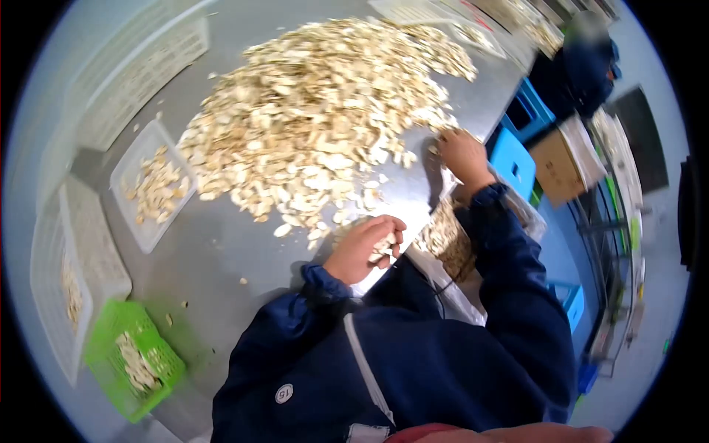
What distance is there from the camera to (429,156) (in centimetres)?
46.0

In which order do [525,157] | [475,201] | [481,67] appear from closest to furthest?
[475,201] < [481,67] < [525,157]

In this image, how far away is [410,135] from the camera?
0.461 metres

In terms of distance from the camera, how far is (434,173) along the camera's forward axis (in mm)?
461

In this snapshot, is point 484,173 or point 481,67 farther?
point 481,67

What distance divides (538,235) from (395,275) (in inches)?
19.45

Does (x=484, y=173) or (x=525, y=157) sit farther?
(x=525, y=157)

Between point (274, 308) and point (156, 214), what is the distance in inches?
12.53

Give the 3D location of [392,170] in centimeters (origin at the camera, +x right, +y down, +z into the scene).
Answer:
(8.8, -8.4, 43.8)

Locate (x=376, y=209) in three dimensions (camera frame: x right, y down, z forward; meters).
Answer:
(0.052, -0.009, 0.418)

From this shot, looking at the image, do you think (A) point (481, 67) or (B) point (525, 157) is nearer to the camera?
(A) point (481, 67)

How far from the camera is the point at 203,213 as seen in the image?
0.373 meters

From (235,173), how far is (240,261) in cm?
16.1

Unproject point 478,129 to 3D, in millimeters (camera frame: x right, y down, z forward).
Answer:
(340, -220, 495)

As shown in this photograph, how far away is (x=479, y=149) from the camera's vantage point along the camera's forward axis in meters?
0.378

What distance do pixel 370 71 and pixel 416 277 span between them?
1.516ft

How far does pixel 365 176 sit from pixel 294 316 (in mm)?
277

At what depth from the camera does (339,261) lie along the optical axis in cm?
33.7

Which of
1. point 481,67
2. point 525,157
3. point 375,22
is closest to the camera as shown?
point 375,22

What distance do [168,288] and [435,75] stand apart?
0.822m

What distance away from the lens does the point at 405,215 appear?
1.391ft

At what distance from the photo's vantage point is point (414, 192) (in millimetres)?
437

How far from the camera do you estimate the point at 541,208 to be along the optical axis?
1.251 meters
